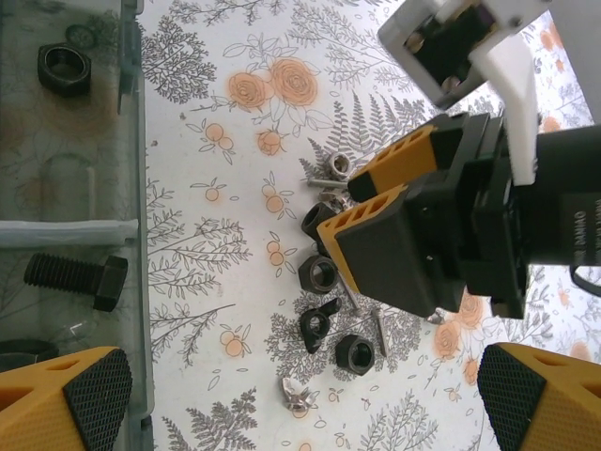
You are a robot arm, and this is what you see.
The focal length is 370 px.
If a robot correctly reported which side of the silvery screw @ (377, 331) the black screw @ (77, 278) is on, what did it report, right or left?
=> left
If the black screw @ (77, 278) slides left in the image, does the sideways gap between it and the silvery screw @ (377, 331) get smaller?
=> no
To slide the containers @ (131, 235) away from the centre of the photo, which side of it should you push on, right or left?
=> right
